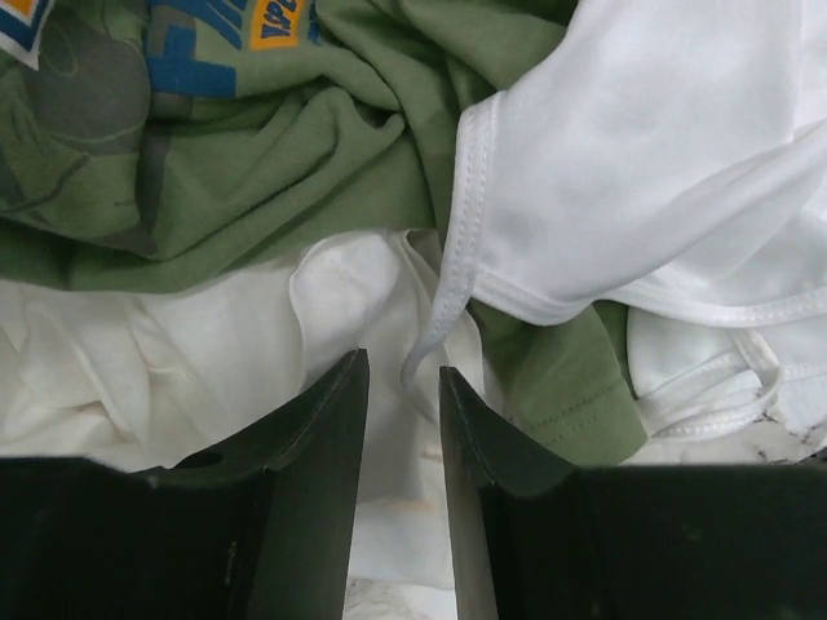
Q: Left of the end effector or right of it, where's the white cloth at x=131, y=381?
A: left
